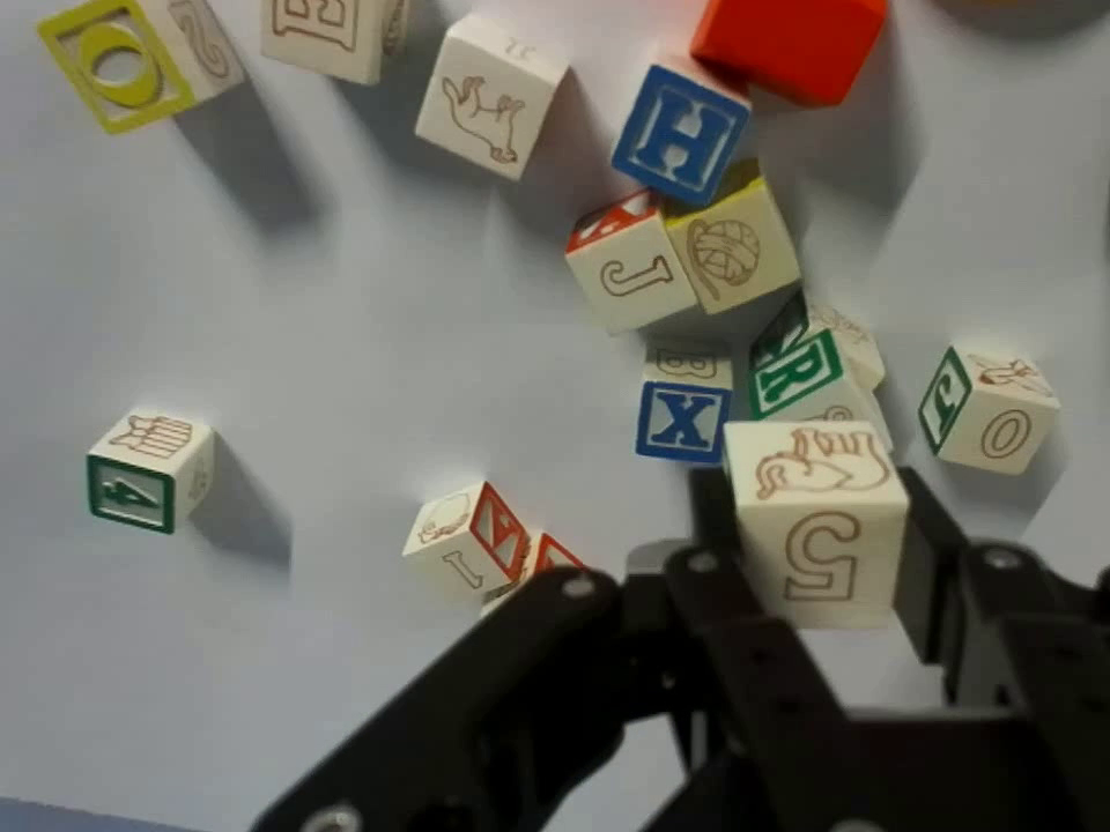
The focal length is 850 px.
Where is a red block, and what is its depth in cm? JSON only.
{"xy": [793, 44], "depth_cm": 20.8}
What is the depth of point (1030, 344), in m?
0.284
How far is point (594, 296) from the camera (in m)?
0.251
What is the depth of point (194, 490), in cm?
31.8
